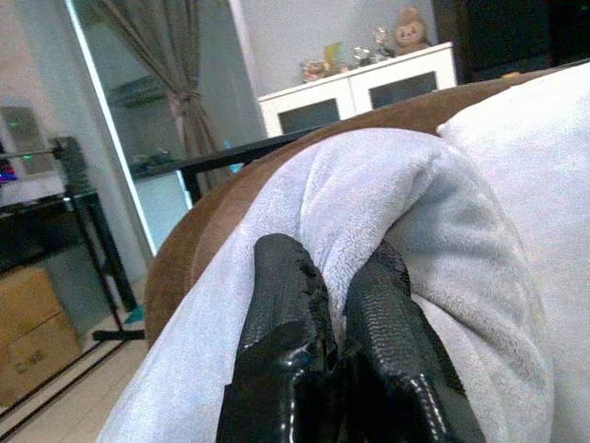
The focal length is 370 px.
(1) The pillow near (416, 212) is how far from the spot at (423, 106)? Use centimetres. Answer in JSON.
Solution: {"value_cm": 58.0}
(2) The spot at (192, 267) is how far from the spot at (509, 367)? Use centimetres. Answer in JSON.
Solution: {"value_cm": 40.7}
(3) The spot at (197, 337) is how far from the spot at (467, 334)? Use centimetres. Answer in JSON.
Solution: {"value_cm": 7.3}
(4) The spot at (235, 384) is how far from the spot at (441, 293)? Use centimetres. Answer in JSON.
Solution: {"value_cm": 6.4}
(5) depth of the pillow near (416, 212)
Use centimetres. Answer in JSON.
Solution: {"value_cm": 10.2}
(6) ok so the spot at (509, 367) and the spot at (192, 267), which one is further away from the camera in this shot
Answer in JSON.
Solution: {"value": "spot at (192, 267)"}
(7) is the spot at (441, 293) nearer to camera compared to the spot at (235, 384)
Answer in JSON.
Solution: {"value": false}
